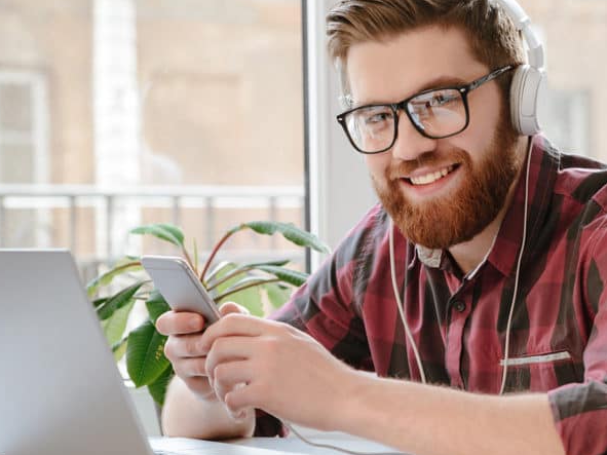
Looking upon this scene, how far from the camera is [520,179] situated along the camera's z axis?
1489 mm

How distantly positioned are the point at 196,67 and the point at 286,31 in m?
0.22

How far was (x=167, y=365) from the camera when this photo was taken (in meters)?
1.94

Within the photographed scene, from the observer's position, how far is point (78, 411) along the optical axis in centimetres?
103

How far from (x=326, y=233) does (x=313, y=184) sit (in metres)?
0.12

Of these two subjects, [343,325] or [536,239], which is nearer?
[536,239]

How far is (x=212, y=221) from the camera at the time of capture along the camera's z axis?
2641 mm

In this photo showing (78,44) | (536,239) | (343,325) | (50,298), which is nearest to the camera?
(50,298)

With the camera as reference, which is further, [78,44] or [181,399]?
[78,44]

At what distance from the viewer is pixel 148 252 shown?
8.71 feet

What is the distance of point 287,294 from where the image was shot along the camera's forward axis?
2.17 meters

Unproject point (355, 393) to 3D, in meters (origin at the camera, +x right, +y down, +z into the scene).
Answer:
(0.05, 0.16, 1.11)

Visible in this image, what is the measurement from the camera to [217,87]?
262cm

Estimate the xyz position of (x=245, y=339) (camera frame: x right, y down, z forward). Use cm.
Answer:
(-6, 11, 114)

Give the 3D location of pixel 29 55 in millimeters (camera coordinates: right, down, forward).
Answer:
(-597, -373, 2515)

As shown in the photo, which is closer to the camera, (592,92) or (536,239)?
(536,239)

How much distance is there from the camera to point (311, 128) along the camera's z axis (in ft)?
8.15

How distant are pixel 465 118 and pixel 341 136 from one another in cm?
101

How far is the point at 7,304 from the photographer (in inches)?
40.0

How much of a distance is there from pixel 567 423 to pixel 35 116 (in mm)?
1761

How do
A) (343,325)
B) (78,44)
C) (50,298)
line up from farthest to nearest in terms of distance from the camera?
(78,44)
(343,325)
(50,298)

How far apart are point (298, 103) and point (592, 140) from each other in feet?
2.41

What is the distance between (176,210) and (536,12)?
95 centimetres
